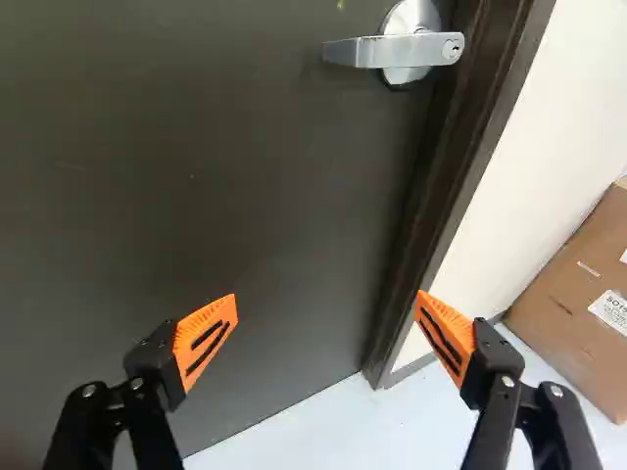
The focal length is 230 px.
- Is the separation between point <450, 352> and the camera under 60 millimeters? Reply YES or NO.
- NO.
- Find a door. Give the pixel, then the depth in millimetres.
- <195, 196>, 277 millimeters
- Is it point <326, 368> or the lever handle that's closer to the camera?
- The lever handle.
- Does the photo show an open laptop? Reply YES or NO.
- NO.
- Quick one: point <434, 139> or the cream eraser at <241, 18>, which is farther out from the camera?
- I can't find the cream eraser in this picture.
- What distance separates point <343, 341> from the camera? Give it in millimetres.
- About 691 millimeters.
